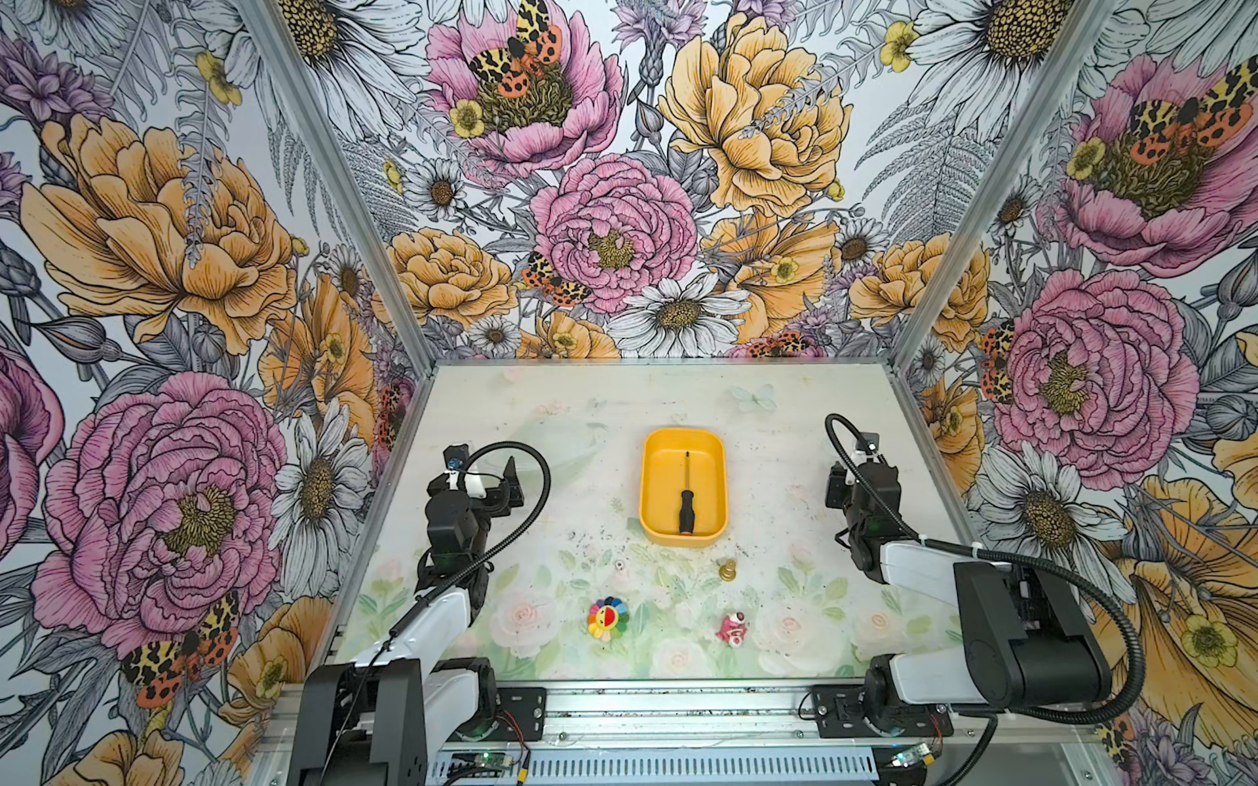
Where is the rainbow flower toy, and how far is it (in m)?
(608, 617), 0.829 m
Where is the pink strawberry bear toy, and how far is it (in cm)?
(733, 629), 79.4 cm
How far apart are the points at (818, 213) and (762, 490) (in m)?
0.566
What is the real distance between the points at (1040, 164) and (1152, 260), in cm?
28.0
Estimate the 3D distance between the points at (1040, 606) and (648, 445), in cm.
65.3
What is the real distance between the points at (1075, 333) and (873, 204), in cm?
41.0
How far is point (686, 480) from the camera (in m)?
1.012
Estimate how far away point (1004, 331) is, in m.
0.925
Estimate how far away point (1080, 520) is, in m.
0.769
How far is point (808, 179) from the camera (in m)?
0.935
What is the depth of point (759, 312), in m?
1.170
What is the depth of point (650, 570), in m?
0.900
